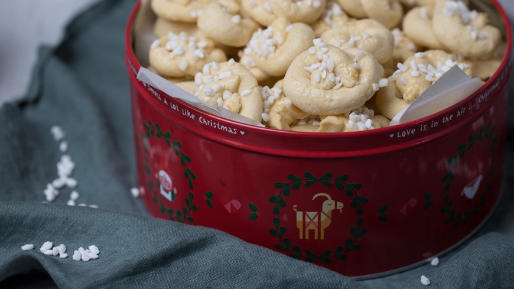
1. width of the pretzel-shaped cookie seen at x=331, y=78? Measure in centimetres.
5.1 centimetres
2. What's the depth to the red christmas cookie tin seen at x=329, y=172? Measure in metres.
0.571 metres
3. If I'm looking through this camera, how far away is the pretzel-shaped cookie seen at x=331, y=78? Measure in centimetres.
57.4 centimetres
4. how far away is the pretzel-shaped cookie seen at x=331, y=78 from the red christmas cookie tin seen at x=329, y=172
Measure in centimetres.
4.7 centimetres
